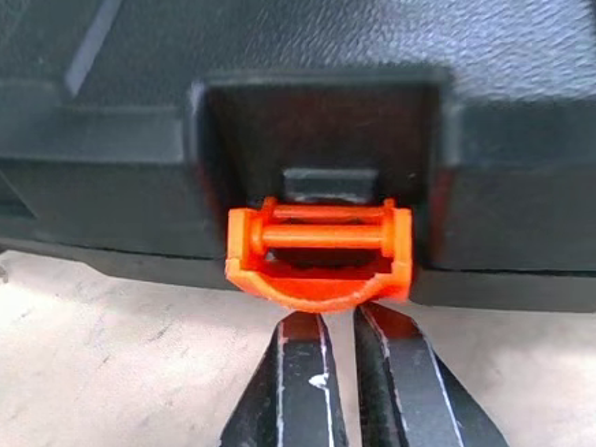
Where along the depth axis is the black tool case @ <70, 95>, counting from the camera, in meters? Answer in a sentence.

The black tool case @ <70, 95> appears at a camera distance of 0.080 meters.

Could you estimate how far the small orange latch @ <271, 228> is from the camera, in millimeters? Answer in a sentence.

In camera coordinates, the small orange latch @ <271, 228> has a depth of 80 millimeters.

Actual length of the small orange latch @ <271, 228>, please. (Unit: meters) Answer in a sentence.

The length of the small orange latch @ <271, 228> is about 0.026 meters.

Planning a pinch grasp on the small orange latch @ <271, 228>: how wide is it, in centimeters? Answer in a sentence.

The real-world width of the small orange latch @ <271, 228> is close to 1.6 centimeters.

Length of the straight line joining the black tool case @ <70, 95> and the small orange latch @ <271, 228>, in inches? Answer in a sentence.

Between the black tool case @ <70, 95> and the small orange latch @ <271, 228>, the distance is 1.4 inches.

